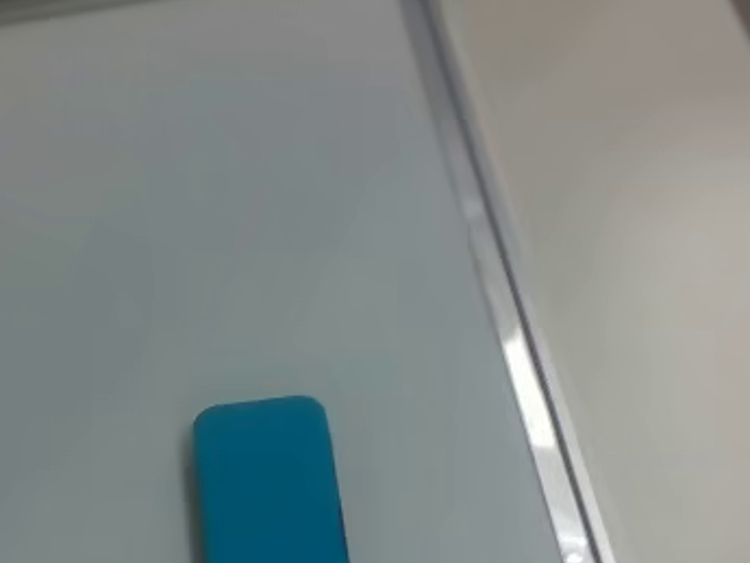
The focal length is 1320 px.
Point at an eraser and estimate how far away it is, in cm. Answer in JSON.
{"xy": [275, 542], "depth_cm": 47.1}
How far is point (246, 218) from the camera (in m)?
0.59
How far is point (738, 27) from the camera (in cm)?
63.8
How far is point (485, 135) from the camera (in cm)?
61.1
